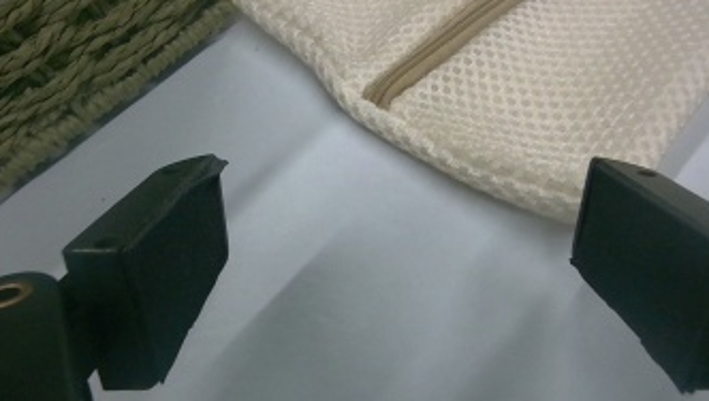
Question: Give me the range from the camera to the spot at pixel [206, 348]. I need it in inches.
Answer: The depth is 4.4 inches.

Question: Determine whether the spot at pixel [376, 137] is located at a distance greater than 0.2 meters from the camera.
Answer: Nope.

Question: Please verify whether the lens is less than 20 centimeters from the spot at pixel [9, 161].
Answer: Yep.

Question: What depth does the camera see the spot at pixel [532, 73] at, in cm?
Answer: The spot at pixel [532, 73] sits about 13.8 centimeters away.

